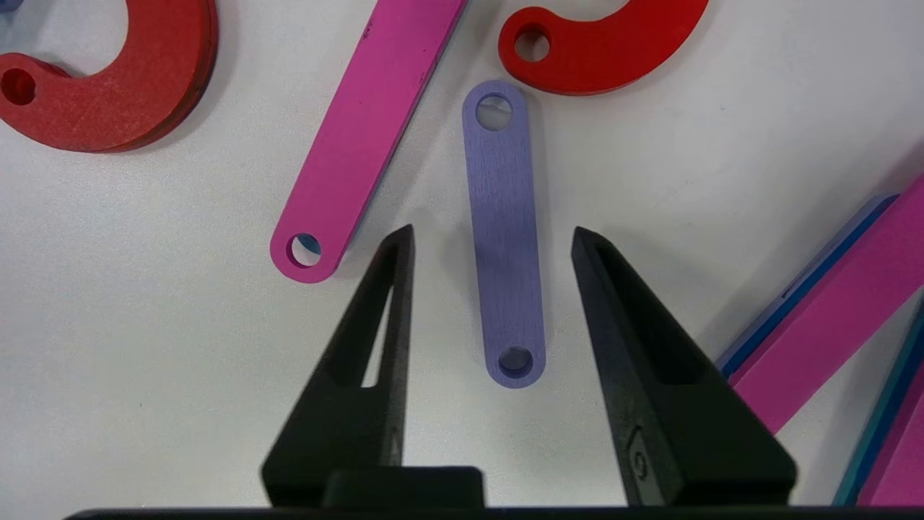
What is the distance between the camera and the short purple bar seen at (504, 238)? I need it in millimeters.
130 mm
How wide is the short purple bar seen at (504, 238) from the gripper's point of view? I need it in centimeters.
2 cm
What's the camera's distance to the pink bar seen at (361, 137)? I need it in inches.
5 in
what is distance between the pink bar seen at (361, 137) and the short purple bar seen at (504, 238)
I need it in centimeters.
5 cm
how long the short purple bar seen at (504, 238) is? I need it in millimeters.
87 mm
